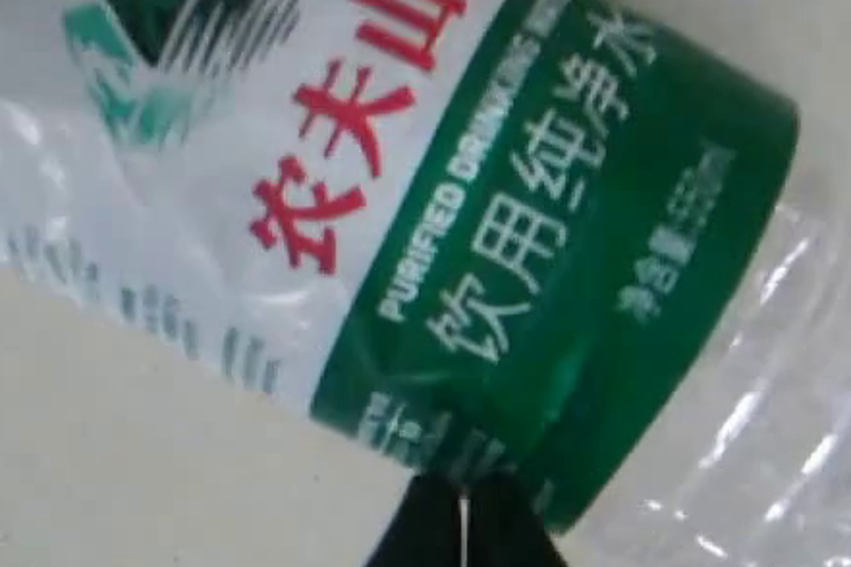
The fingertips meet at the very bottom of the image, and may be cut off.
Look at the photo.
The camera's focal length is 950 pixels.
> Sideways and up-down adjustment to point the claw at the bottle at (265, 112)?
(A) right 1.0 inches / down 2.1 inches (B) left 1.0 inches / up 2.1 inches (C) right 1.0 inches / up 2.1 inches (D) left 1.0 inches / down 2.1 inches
(B)
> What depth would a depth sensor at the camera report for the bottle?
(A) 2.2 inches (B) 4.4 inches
(B)
